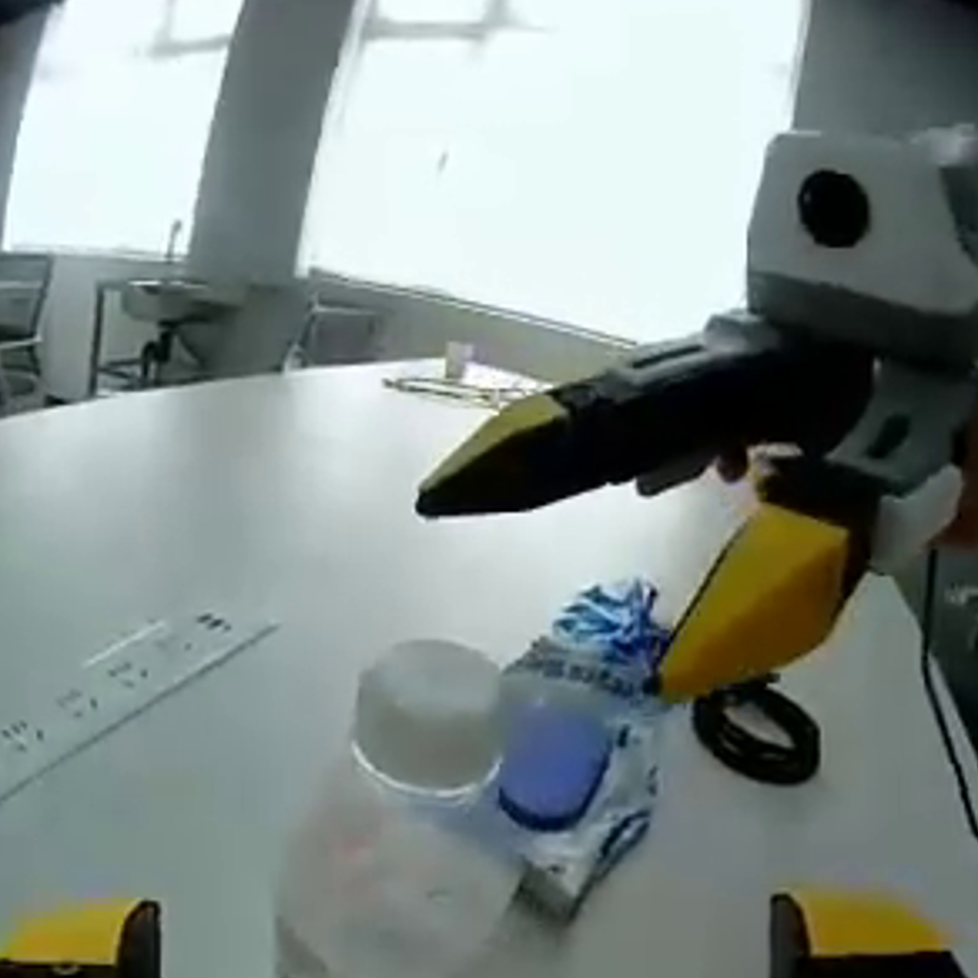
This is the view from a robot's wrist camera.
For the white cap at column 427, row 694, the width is 2.9 cm.
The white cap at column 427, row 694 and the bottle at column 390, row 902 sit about 5.2 cm from each other.
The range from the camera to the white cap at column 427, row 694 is 13.6 cm.
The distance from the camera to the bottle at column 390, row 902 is 14.7 cm.
